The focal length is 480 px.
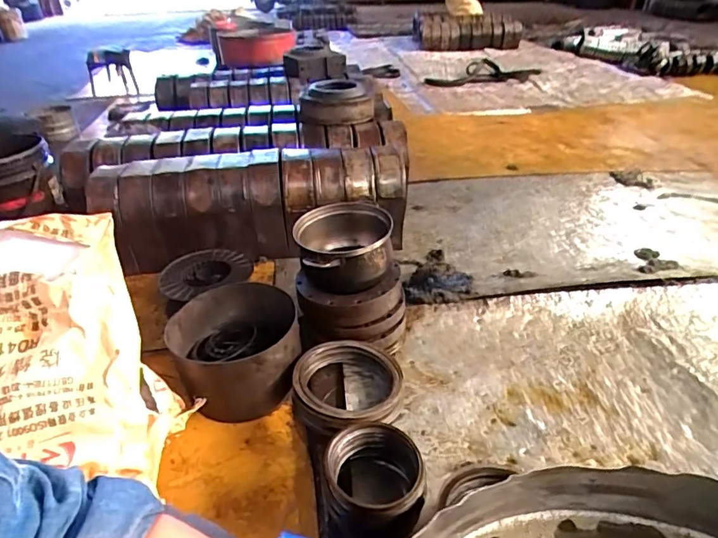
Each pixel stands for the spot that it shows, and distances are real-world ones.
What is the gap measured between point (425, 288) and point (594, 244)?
745 millimetres

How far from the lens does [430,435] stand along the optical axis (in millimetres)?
905

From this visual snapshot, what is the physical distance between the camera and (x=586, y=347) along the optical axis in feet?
3.74

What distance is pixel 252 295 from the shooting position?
108.2 centimetres

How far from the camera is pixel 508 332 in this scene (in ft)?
3.83

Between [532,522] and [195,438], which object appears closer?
[532,522]

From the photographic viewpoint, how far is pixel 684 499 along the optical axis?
0.47 meters

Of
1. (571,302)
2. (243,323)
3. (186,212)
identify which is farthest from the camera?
(186,212)

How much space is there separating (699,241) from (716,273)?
0.850 ft

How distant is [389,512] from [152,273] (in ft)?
3.43

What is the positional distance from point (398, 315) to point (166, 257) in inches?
28.67

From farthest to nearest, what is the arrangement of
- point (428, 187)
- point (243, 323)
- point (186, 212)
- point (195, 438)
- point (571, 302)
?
point (428, 187) > point (186, 212) > point (571, 302) > point (243, 323) > point (195, 438)

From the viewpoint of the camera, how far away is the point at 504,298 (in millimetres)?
1238

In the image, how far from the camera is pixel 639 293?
1273mm

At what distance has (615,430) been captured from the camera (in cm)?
93.4

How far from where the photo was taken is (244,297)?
108.9 cm

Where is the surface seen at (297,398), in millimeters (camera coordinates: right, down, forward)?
(-116, 247, 915)

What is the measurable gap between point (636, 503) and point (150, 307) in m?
1.16

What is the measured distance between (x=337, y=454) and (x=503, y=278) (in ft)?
2.65

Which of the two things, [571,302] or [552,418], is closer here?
[552,418]

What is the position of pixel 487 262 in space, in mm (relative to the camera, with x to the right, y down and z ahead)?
(393, -20, 1474)

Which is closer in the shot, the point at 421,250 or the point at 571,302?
the point at 571,302

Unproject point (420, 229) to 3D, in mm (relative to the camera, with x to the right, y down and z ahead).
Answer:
(206, -132, 1607)
